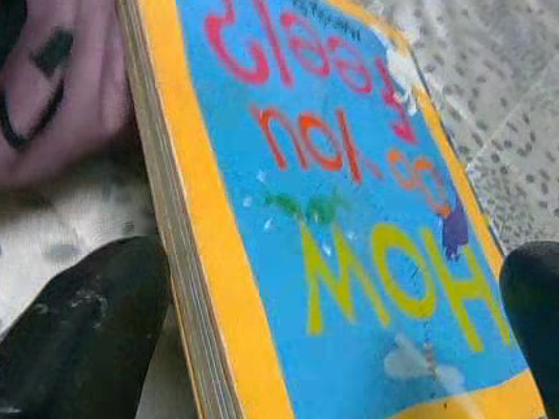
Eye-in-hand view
Is the surface at (275, 323) nearer to the point the photo was taken from than the surface at (259, 152)? True or false? -> True
The surface at (278, 63) is how far from the camera? Measure in centimetres. -> 15.9
please estimate depth for the surface at (271, 55)
Measure in centimetres. -> 15.8
In terms of depth, which comes first from the camera: the surface at (516, 276) or the surface at (523, 208)? -> surface at (516, 276)
Guess how far the surface at (256, 384) is from the lens. Measure in centimetres. -> 9.8
How far is the surface at (278, 63) to the surface at (256, 384)? Measure in centimetres. -> 9.8
Quick check: how far is the surface at (259, 152) from the surface at (516, 276)? Measure in centimetres. -> 6.8
